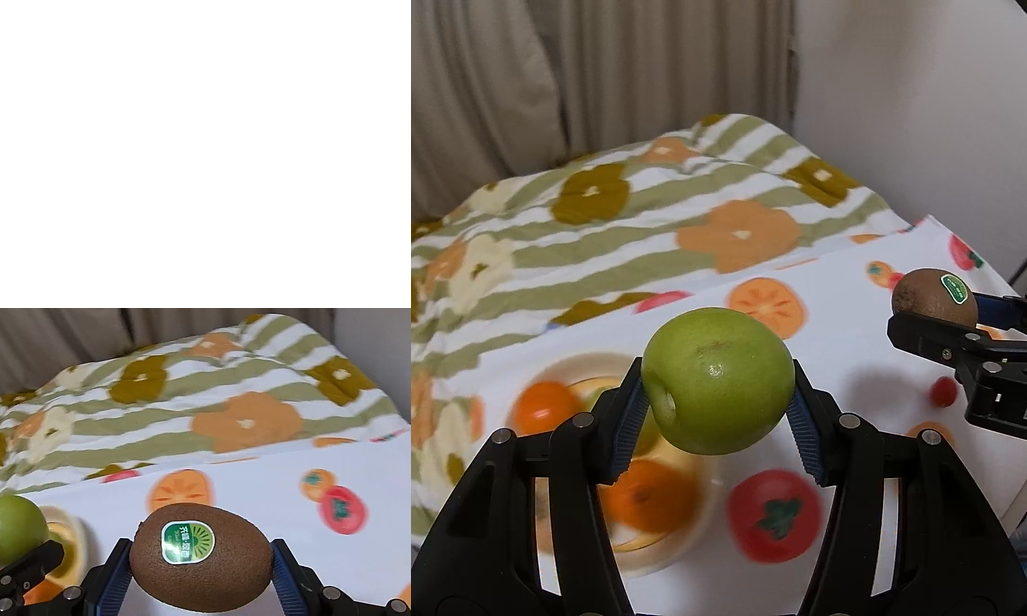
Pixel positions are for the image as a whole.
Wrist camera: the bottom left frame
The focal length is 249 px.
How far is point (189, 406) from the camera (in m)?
0.70
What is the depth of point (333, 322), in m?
0.94
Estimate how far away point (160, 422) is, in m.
0.68
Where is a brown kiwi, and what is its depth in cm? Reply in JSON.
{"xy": [201, 558], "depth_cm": 8.9}
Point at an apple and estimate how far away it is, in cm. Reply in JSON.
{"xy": [14, 530], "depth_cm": 11.9}
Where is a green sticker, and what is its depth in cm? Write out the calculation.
Location: (187, 535)
Edges: (161, 544), (215, 540)
Span in pixels = √((215 - 161)² + (544 - 540)²) = 54 px
Actual span ≈ 2.1 cm
Depth = focal length × actual span / span in pixels = 249 × 2.1 / 54 = 9.7 cm
